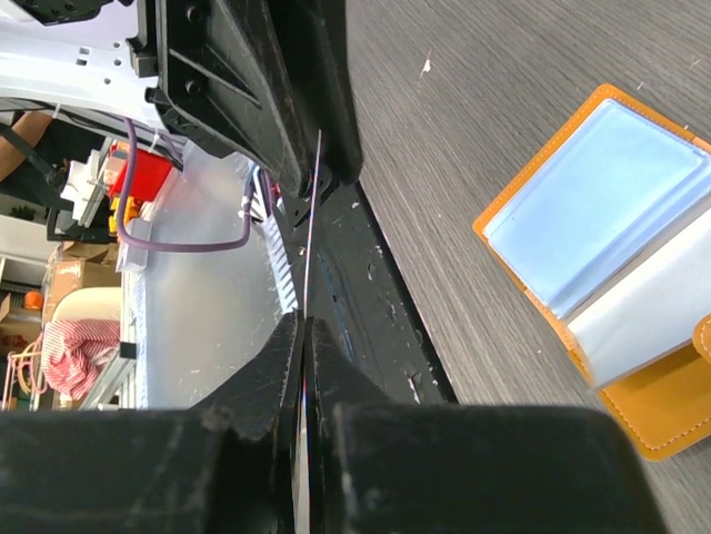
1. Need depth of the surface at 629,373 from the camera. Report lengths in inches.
7.7
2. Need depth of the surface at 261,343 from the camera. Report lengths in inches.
18.3
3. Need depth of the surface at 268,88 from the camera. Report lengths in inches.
6.3
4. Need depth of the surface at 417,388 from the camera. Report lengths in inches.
12.4
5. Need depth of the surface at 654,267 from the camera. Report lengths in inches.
8.7
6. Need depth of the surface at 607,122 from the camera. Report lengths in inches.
9.9
